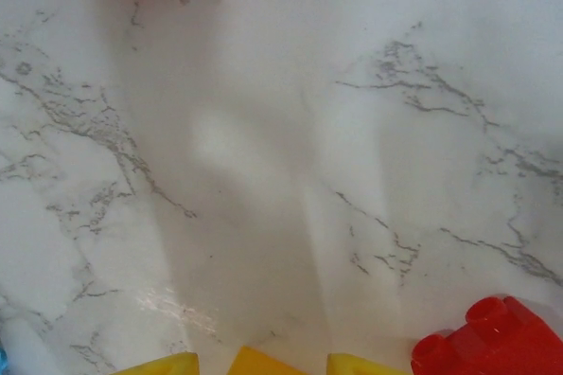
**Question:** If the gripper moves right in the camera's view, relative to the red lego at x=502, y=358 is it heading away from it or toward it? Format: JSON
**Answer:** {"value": "toward it"}

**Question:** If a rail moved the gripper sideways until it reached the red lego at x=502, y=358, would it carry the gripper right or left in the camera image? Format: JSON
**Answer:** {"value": "right"}

